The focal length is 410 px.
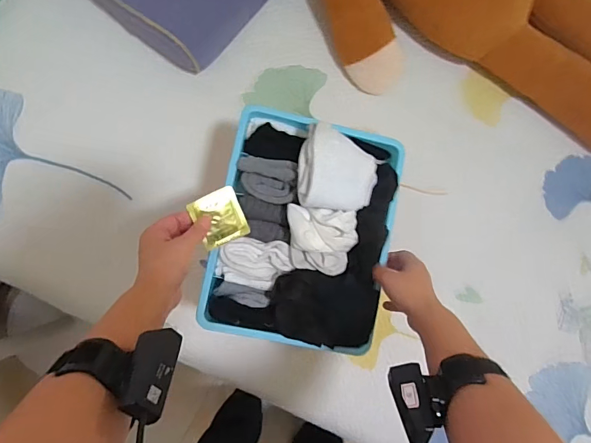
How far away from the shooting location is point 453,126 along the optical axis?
2.570 feet

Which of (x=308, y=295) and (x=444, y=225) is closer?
(x=308, y=295)

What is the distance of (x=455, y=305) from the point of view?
2.573ft

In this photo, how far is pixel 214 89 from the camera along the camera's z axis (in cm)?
75.6

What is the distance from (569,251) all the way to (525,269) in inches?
4.15

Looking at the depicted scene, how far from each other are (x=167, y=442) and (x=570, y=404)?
95.6cm

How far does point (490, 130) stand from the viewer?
785 millimetres

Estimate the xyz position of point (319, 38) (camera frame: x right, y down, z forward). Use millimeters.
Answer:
(45, -340, 755)

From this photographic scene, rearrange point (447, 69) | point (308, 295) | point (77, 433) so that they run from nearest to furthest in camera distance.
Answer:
point (77, 433)
point (308, 295)
point (447, 69)

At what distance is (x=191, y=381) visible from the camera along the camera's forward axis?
3.750 ft

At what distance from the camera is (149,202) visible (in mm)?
708

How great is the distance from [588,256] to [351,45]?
2.049 ft

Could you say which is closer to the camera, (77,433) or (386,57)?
(77,433)

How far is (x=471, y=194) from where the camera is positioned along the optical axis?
0.785 m

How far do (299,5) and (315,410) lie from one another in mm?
737

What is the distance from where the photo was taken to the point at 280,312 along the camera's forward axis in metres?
0.524

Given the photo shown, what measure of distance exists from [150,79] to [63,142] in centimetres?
18.3

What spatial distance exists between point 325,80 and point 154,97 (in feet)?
1.030

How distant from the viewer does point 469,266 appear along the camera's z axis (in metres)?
0.775

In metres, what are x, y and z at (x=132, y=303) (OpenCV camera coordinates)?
(-0.163, 0.082, 0.412)

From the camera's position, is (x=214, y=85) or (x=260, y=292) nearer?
(x=260, y=292)

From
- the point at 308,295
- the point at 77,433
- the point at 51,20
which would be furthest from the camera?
the point at 51,20

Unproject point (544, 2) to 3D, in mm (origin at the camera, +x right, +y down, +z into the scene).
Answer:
(493, -433, 786)
